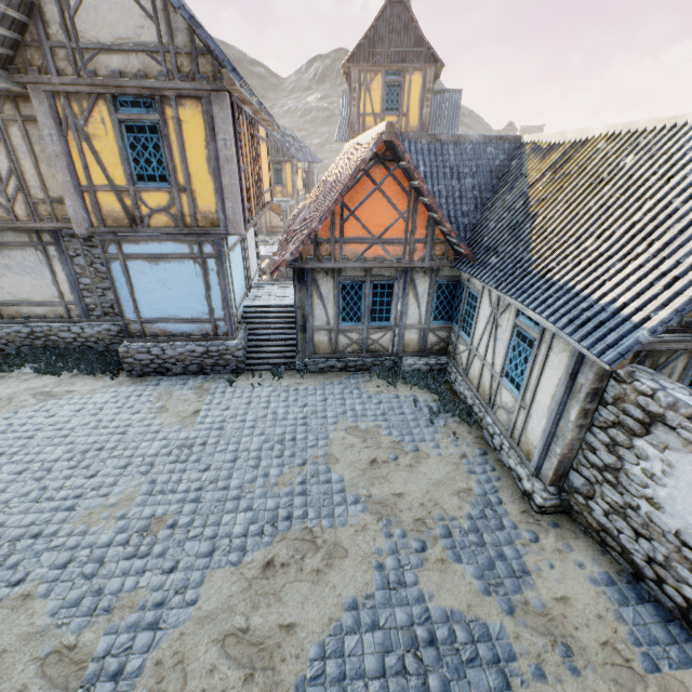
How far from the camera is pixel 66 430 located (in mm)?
8086

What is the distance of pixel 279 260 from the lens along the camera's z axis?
832 cm

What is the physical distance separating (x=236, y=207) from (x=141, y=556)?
7.52 metres

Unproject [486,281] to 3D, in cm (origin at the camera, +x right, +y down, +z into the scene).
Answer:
(299, -138, 740)

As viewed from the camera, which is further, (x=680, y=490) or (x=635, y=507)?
(x=635, y=507)

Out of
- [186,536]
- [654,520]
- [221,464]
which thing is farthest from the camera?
[221,464]

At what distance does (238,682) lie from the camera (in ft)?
13.9

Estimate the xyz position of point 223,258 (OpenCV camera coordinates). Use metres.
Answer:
(-3.22, -2.29, 9.09)

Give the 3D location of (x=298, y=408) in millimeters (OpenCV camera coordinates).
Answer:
(-1223, 1617, 9000)

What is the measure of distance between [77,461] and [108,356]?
179 inches

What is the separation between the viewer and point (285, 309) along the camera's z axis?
37.8 feet

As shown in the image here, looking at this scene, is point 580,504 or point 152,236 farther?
point 152,236

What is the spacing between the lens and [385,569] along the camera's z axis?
5445 mm

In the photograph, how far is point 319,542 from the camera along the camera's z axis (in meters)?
5.81

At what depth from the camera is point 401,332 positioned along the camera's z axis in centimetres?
1030

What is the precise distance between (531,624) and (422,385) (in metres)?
5.74

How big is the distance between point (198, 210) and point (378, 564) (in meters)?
8.61

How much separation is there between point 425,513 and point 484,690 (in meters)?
2.43

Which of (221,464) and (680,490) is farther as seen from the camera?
(221,464)

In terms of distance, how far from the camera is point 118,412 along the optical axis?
28.6ft

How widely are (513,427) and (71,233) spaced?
41.5 feet

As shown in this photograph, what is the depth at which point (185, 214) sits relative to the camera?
8609 millimetres

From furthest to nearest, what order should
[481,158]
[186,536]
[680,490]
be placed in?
[481,158] > [186,536] > [680,490]
